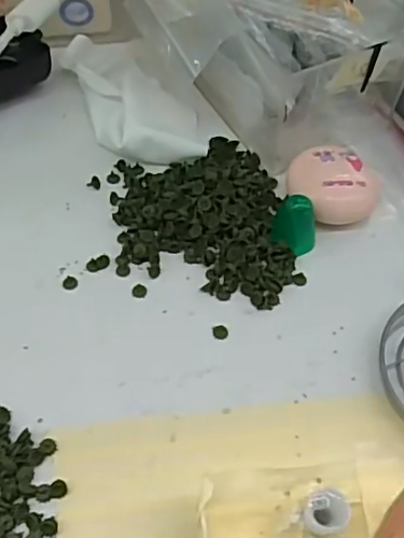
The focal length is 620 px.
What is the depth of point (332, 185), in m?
0.321
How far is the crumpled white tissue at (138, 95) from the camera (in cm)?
36.9
